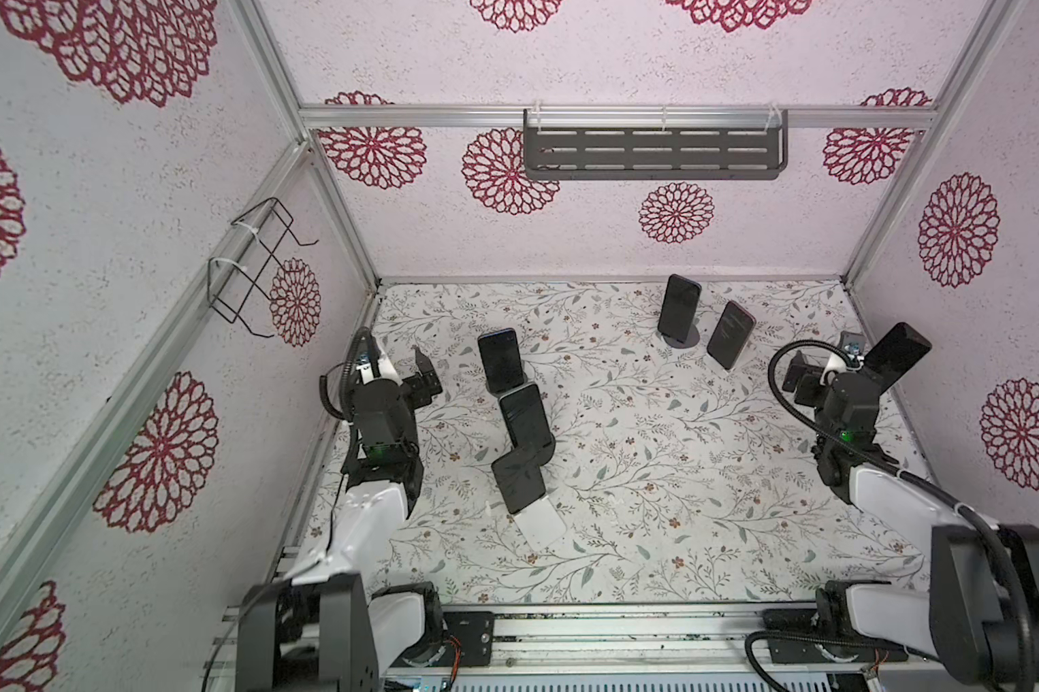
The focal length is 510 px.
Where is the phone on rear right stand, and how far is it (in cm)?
(735, 323), 98.5 cm
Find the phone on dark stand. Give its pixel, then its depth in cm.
(527, 402), 83.4 cm
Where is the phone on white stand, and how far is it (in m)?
(521, 480), 0.949 m
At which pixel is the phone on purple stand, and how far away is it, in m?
(500, 364), 0.946 m
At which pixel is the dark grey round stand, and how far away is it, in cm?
(540, 447), 91.8 cm
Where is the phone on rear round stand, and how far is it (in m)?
(680, 299), 1.031 m
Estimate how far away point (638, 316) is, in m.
1.167
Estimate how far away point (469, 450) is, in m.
0.951
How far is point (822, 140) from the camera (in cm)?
101.2
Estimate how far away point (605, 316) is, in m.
1.167
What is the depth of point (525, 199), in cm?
111.4
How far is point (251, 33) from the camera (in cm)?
81.3
